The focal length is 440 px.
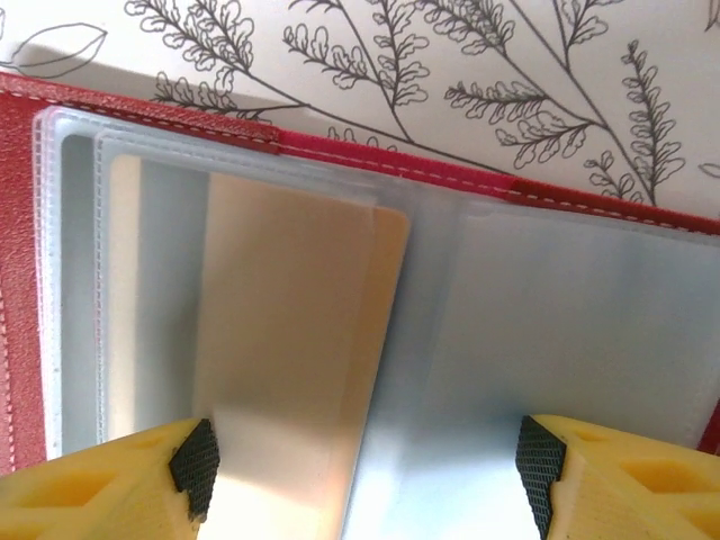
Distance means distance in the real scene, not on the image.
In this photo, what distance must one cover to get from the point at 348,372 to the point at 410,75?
0.186 feet

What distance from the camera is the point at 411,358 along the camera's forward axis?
0.085 m

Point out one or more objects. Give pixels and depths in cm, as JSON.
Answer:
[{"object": "credit card", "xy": [291, 338], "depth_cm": 8.4}, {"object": "card holder", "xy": [17, 281], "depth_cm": 9.0}]

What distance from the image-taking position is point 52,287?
88 millimetres

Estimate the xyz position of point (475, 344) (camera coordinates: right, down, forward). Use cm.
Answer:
(2.1, 1.4, 8.3)

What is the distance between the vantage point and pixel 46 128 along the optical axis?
8.0cm

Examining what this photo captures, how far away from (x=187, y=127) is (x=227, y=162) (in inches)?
0.46

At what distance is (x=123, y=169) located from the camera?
0.079 m

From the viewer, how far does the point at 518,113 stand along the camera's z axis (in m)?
0.079

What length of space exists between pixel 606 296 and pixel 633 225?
0.53 inches

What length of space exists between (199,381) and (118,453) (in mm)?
20

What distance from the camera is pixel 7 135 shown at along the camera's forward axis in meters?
0.082

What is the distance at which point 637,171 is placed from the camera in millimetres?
80

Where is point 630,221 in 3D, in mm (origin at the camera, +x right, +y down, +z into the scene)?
(49, -9, 79)

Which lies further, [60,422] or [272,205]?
[60,422]

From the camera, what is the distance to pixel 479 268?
3.10 inches
